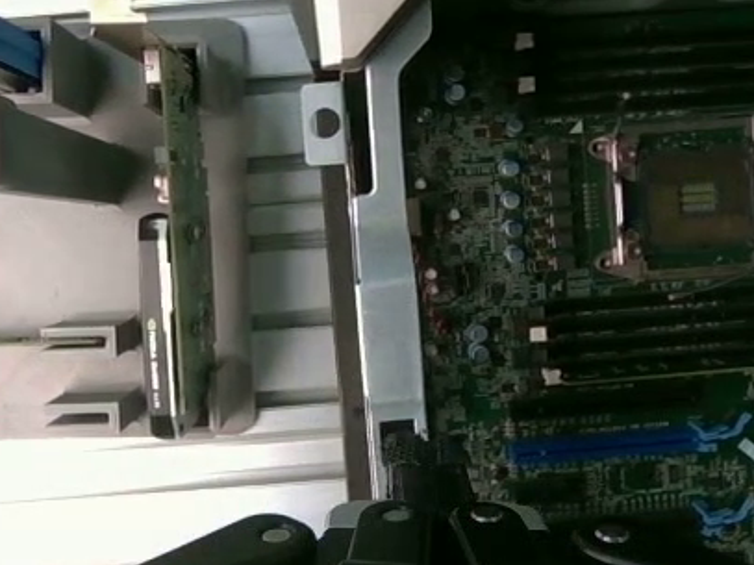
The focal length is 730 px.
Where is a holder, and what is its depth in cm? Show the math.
Pixel: (13, 149)
Edges: (21, 194), (27, 115)
Size in pixels = √((27 - 21)² + (194 - 115)²) = 79 px
Actual size ≈ 2.7 cm
Depth = focal length · actual size / size in pixels = 730 · 2.7 / 79 = 24.9 cm
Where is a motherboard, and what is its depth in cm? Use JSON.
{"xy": [664, 402], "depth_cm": 35.4}
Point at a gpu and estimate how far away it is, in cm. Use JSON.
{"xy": [175, 254], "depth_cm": 28.9}
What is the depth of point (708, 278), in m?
0.353
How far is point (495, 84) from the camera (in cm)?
34.9
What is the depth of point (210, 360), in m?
0.339
